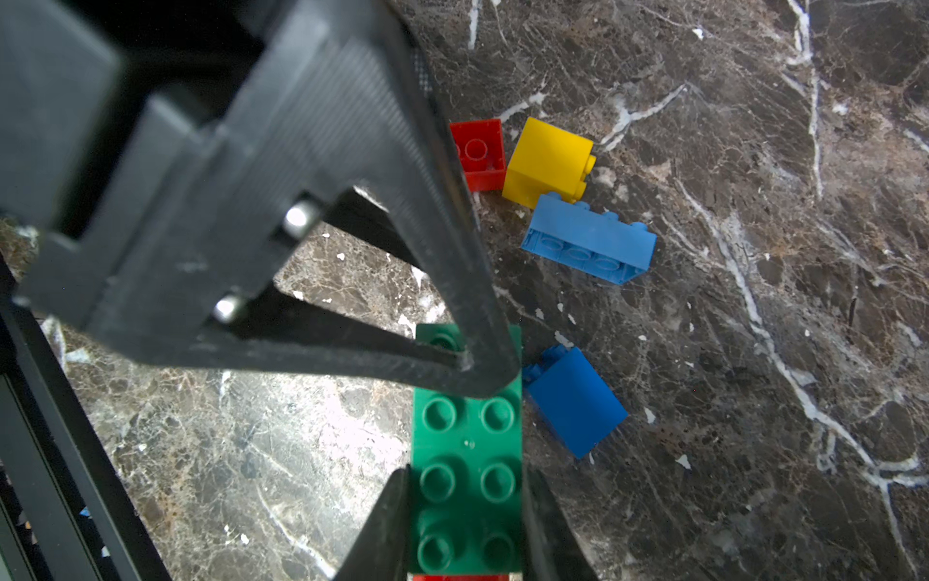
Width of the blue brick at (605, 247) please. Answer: 3.4 cm
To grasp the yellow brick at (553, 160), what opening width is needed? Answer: 4.2 cm
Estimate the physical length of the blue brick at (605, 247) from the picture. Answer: 6.3 cm
